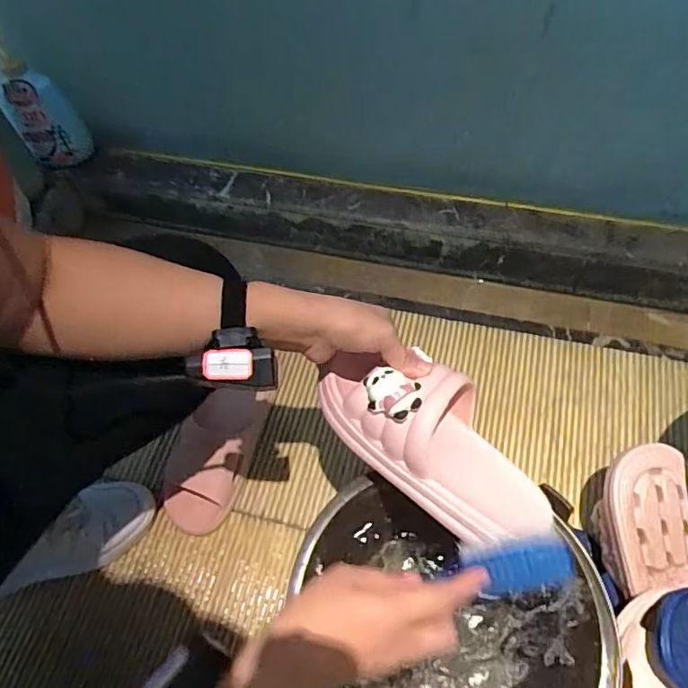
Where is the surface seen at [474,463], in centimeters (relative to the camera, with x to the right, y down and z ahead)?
(12.0, 11.0, 49.8)

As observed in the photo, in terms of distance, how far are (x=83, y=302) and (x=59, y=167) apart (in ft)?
1.981

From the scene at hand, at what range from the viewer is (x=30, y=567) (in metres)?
0.646

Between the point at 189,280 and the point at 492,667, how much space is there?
17.24 inches

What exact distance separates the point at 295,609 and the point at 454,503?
0.549 feet

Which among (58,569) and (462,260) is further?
(462,260)

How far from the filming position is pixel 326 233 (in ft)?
2.833

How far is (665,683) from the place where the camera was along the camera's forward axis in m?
0.500

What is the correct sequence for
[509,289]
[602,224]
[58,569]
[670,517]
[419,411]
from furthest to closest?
[509,289] → [602,224] → [58,569] → [670,517] → [419,411]

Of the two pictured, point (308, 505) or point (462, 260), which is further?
point (462, 260)

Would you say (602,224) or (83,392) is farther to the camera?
(602,224)

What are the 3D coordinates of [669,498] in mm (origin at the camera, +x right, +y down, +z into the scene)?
(350, 165, 584)

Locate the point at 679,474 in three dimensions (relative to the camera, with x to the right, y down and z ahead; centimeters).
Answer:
(36.2, 14.1, 58.7)

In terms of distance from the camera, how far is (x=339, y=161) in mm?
886

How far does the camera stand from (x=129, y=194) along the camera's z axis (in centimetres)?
90.2

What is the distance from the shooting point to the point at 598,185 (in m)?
0.790

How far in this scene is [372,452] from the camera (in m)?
0.485

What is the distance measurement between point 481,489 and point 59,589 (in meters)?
0.523

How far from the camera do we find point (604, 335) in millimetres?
813

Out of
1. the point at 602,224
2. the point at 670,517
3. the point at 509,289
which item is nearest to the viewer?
the point at 670,517

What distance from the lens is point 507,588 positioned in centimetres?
39.6

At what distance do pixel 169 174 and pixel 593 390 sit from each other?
73.0 cm

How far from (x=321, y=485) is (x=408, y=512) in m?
0.173
